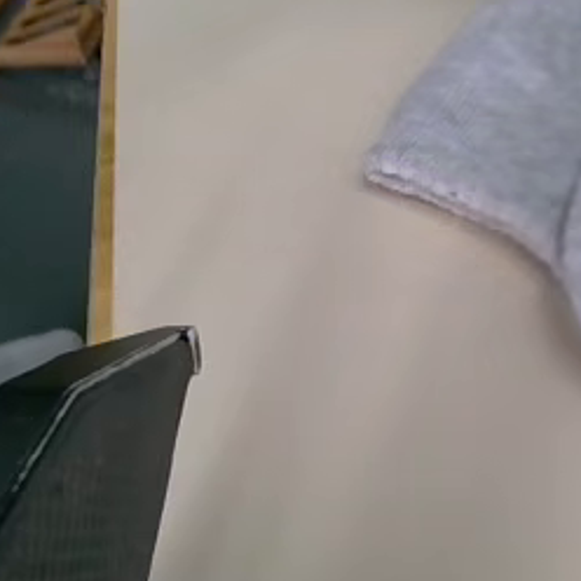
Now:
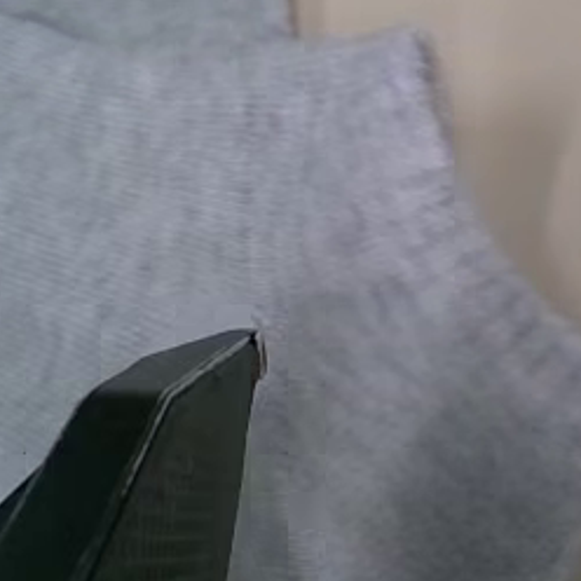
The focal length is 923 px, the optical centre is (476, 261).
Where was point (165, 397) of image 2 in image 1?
on the gripper
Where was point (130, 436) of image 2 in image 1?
on the gripper
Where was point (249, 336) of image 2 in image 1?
on the gripper
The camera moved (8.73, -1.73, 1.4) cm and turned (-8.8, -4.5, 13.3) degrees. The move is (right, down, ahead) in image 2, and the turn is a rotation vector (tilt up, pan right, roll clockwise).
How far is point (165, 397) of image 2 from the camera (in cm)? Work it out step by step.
Match in image 1: it moves with the camera, so can't triangulate
Depth ≈ 7.5 cm
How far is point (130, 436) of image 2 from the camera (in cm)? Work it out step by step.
Match in image 1: it moves with the camera, so can't triangulate
Depth ≈ 7.1 cm
